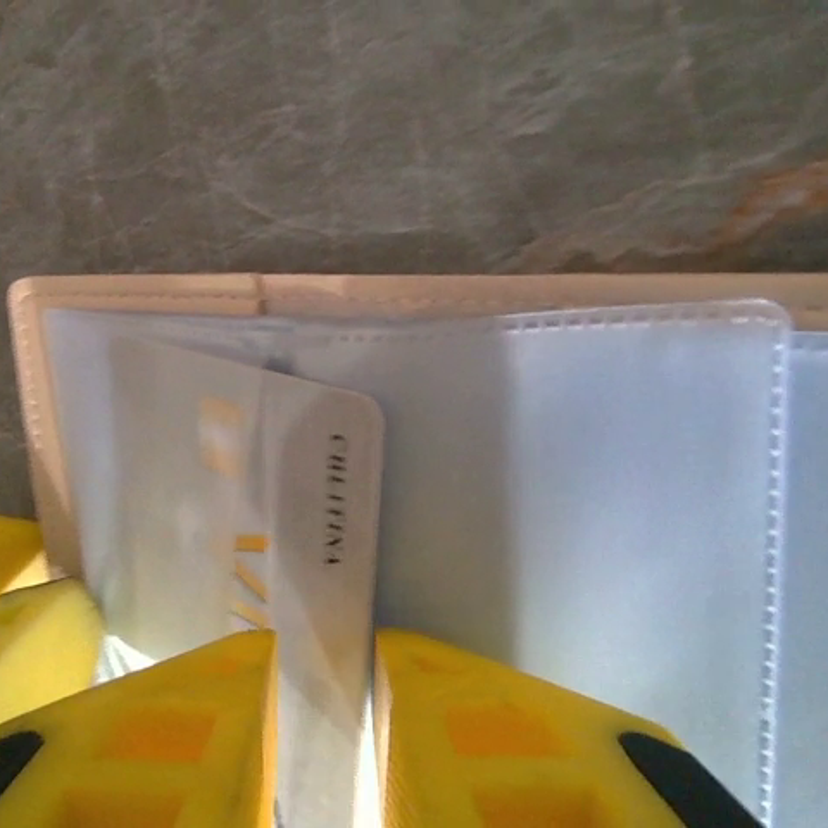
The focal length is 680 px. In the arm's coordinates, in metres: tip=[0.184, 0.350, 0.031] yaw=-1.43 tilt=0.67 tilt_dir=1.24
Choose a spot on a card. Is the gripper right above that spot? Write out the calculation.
Card: at (287, 501)
Where the gripper would land: (343, 651)
Offset right in the image ≈ -0.010 m
Offset up in the image ≈ 0.021 m
Image right, in the arm's axes = (cos(yaw), sin(yaw)) = (cos(-1.43), sin(-1.43)) = (0.140, -0.990)
Image up, in the arm's axes = (-sin(yaw), cos(yaw)) = (0.990, 0.140)
Move = offset right · image right + offset up · image up = -0.010 · (0.140, -0.990) + 0.021 · (0.990, 0.140) = (0.019, 0.013) m
Goal = tip + move = (0.184, 0.350) + (0.019, 0.013) = (0.203, 0.363) m
Length of the move = √(0.019² + 0.013²) = 0.023 m
Lined up (within 0.02 m)? 0.023 ≥ 0.02, so no
